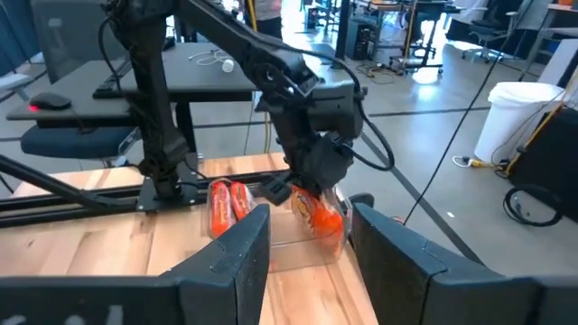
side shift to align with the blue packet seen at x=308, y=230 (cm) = No blue packet visible.
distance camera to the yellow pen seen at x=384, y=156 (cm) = Not in view.
